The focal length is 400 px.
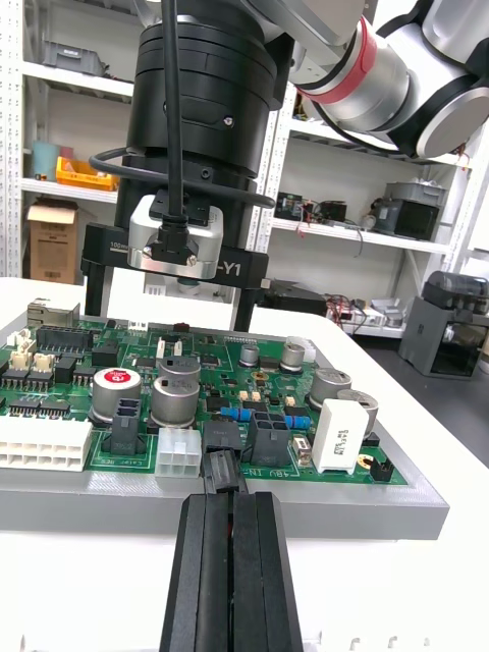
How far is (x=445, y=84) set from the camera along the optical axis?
341 millimetres

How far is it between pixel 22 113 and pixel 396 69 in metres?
2.27

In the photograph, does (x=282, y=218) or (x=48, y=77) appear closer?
(x=48, y=77)

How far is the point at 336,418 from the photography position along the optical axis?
0.461ft

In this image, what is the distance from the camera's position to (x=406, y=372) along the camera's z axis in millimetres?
2524

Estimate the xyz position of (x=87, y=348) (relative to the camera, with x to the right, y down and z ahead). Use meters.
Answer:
(-0.084, 0.013, 0.218)

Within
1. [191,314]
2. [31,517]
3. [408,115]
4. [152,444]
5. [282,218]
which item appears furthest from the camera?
[282,218]

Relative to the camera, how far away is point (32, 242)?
2274 mm

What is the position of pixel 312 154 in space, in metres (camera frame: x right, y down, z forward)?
(0.492, -1.180, 2.756)

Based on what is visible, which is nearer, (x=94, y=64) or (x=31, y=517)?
(x=31, y=517)

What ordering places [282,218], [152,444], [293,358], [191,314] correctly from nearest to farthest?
[152,444] → [293,358] → [191,314] → [282,218]

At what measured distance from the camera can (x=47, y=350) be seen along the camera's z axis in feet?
0.69

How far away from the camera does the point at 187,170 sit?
23.8 cm

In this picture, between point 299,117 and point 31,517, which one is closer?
point 31,517

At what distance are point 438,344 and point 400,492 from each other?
8.502 feet

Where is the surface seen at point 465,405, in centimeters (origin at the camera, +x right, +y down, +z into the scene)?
(122.7, 44.8, 217.5)

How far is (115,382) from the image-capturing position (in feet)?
0.52

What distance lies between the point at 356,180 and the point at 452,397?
5.323 feet

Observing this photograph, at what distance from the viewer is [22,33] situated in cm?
194.5

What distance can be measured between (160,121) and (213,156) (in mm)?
35

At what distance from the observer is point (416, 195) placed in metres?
2.50

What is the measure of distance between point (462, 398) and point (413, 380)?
27.7 centimetres
